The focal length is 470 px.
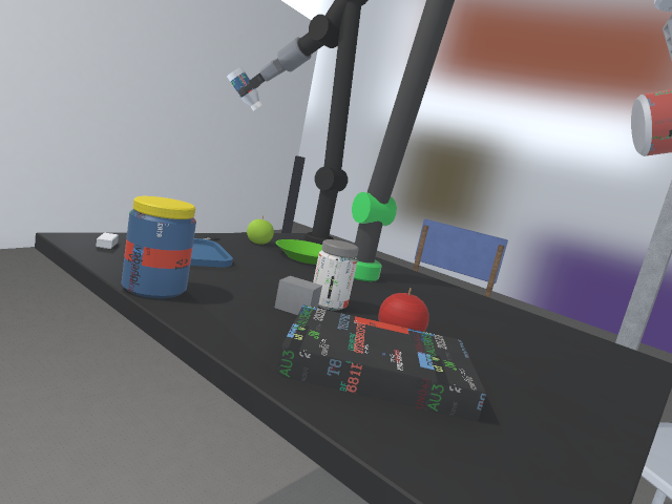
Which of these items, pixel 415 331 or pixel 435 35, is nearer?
pixel 415 331

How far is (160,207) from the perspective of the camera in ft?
1.973

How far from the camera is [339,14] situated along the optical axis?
104.8 centimetres

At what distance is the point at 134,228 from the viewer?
0.609 m

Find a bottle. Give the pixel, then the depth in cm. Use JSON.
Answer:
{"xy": [242, 82], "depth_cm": 122.3}

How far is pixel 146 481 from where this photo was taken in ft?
4.749

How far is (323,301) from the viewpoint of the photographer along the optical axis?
28.42 inches

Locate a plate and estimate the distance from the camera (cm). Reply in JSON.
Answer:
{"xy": [300, 248], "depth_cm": 108.0}

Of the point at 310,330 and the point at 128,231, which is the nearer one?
the point at 310,330

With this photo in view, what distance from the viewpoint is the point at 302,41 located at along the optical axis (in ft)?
3.578

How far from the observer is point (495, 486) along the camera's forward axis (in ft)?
1.258

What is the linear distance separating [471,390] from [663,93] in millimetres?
364

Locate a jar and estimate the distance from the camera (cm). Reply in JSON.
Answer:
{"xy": [336, 273], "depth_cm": 71.1}

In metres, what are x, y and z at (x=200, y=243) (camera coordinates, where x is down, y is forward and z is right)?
(-0.018, 0.956, -0.275)

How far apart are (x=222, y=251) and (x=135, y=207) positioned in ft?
0.985

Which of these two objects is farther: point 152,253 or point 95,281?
point 95,281

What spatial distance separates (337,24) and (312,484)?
4.571 feet

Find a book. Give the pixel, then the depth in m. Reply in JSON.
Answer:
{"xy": [382, 362], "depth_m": 0.496}

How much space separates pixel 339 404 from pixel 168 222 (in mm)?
323

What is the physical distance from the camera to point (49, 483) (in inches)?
53.73

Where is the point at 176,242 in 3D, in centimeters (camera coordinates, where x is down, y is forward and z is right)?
(-1.3, 61.9, -20.8)
